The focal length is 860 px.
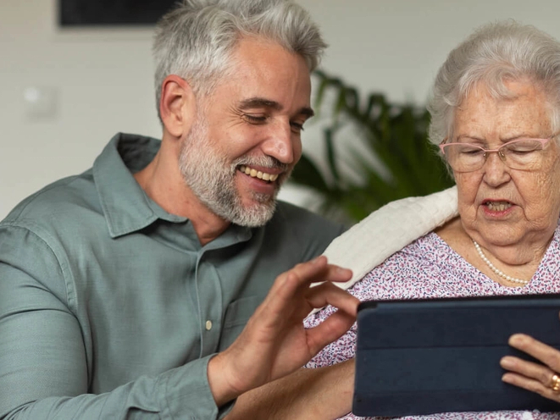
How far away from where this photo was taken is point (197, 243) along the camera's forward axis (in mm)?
1746

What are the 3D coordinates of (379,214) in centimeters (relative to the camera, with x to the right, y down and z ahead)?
(19, 1, 166)

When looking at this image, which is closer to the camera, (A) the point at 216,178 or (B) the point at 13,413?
(B) the point at 13,413

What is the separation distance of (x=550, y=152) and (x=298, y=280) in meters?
0.58

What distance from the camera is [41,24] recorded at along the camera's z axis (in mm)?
3369

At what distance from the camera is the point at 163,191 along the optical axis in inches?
70.2

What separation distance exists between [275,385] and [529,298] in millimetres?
544

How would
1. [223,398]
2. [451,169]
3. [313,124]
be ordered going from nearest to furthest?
1. [223,398]
2. [451,169]
3. [313,124]

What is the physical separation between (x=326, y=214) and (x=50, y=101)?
1.17m

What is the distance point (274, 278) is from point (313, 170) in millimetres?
997

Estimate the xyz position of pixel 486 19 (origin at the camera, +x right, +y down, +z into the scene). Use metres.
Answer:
(0.79, -0.73, 3.29)

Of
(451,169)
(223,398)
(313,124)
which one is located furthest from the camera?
(313,124)

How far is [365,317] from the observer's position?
112 cm

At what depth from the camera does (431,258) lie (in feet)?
5.22

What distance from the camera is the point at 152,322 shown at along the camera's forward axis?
167 centimetres

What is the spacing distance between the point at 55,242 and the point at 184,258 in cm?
25

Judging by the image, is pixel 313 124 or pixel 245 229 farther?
pixel 313 124

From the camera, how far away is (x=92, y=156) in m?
3.36

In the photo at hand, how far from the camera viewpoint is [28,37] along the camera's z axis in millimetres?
3363

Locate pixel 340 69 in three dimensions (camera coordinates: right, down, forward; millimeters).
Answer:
(234, -540, 3299)

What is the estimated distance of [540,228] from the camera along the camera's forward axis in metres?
1.53

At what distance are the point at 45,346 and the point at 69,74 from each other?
2.08 metres

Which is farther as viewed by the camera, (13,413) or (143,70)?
(143,70)
